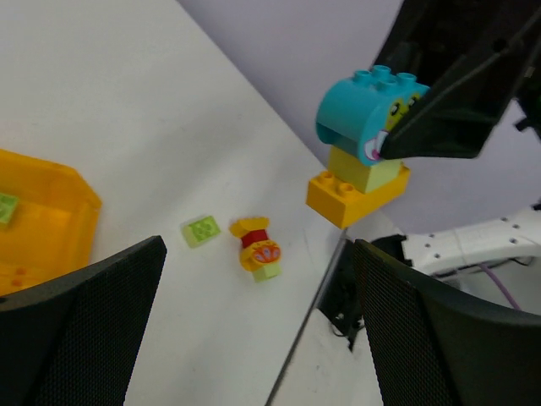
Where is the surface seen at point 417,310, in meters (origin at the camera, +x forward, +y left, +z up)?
(0.084, -0.038, -0.027)

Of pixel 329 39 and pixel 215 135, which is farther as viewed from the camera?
pixel 329 39

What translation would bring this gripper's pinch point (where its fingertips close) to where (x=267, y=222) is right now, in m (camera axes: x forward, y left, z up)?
(0.413, -0.003, -0.011)

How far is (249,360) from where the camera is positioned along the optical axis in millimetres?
460

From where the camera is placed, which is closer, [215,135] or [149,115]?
[149,115]

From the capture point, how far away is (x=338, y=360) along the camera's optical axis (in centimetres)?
55.8

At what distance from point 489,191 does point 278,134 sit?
482 millimetres

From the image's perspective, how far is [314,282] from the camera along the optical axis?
61.4 cm

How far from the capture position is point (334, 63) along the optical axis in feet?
2.31

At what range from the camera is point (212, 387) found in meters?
0.41

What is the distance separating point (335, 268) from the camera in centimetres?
64.4

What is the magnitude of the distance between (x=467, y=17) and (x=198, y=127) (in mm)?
479

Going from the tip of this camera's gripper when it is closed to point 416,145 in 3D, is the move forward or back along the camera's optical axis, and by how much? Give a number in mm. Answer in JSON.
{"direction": "forward", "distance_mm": 39}

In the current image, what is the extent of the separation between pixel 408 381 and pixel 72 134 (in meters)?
0.49

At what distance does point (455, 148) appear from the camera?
207mm

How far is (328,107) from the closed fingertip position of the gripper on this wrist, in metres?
0.08

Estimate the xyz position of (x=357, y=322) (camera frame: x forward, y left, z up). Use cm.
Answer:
(61.4, -16.6, -21.9)

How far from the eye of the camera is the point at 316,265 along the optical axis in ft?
2.09

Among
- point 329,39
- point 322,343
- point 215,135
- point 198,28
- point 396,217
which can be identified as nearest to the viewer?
point 322,343

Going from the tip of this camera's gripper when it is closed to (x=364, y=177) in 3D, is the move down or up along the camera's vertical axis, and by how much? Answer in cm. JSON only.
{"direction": "up", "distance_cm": 3.3}

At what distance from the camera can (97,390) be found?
0.313ft

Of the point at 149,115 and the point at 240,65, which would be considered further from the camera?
the point at 240,65

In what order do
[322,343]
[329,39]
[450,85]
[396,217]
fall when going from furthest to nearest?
[396,217], [329,39], [322,343], [450,85]

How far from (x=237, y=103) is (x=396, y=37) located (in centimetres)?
54.3

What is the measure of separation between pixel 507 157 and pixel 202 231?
62.5cm

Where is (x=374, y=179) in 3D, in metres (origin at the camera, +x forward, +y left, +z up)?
(0.191, -0.061, 0.015)

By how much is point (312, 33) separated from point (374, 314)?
2.288 ft
